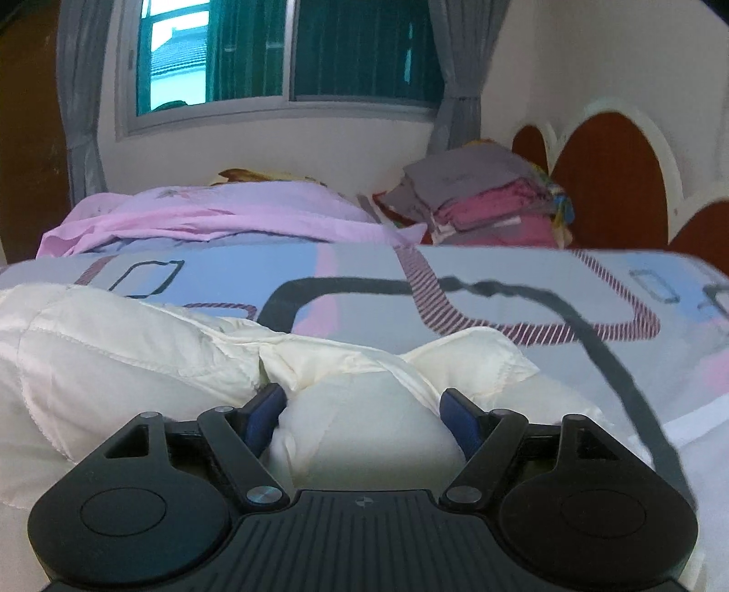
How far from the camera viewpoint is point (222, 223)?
1.396 feet

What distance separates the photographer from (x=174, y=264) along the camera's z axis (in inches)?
11.24

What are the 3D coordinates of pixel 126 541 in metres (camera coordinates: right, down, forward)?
(-0.039, 0.037, 0.036)

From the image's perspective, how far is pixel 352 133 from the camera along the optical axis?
140.7 cm

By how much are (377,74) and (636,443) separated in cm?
168.0

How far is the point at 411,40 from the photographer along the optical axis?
4.019 ft

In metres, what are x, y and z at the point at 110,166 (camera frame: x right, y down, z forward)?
(-1.264, -0.736, 1.216)

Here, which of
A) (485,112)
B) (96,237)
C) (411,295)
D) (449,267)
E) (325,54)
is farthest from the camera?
(485,112)

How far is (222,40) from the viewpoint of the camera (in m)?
1.09

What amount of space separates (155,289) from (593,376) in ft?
1.10

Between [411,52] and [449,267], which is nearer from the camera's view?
[449,267]

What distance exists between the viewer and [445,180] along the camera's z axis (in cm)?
114.3

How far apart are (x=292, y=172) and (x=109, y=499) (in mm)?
1580

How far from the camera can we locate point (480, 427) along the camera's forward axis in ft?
0.32

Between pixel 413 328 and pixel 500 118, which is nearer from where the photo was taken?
pixel 413 328

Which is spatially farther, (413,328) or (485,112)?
(485,112)

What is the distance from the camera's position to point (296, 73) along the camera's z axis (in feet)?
4.11

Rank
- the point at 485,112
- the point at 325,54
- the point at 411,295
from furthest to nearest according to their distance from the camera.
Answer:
the point at 485,112
the point at 325,54
the point at 411,295

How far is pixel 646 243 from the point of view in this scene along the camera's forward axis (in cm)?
77.6

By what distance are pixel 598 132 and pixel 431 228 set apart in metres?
0.76

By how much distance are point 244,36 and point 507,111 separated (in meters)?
1.33

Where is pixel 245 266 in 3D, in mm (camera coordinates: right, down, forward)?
(-105, -42, 283)

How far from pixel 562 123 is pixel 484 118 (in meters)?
0.41
